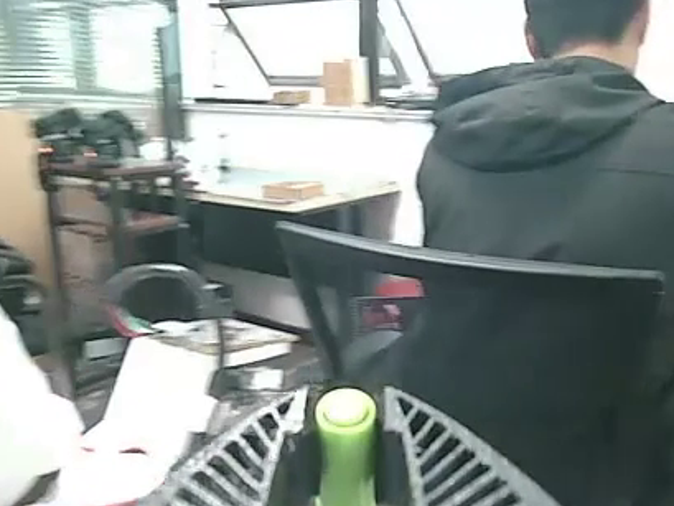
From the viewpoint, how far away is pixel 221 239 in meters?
2.98

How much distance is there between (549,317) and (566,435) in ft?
0.50

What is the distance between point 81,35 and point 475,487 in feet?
12.72

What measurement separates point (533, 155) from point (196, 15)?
9.607 feet

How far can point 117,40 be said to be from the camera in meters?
3.76

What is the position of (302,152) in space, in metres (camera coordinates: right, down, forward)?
(-0.141, -0.417, 3.142)

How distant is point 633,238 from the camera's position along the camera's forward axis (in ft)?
2.74

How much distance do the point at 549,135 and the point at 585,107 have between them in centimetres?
5.6

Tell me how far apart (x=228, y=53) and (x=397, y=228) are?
120.2 centimetres

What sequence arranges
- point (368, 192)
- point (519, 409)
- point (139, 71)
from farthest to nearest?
point (139, 71)
point (368, 192)
point (519, 409)

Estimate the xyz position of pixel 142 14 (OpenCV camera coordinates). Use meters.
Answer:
(-0.942, -1.167, 3.834)

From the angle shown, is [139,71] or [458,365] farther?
[139,71]

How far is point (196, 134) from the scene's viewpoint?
3527 mm

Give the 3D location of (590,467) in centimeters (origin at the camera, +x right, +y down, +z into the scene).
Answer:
(28.7, 24.3, 81.0)

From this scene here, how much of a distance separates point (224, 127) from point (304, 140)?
0.46 metres

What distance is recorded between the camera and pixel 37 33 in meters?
3.52

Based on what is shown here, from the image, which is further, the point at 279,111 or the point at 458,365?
the point at 279,111

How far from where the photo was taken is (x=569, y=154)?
87.3 cm

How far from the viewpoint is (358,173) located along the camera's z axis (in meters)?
2.99

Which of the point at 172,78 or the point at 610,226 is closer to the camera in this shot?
the point at 610,226

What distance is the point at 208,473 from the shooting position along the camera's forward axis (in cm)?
10.7

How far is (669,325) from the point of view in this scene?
842 mm

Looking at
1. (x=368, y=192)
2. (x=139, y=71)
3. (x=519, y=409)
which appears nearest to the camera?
(x=519, y=409)
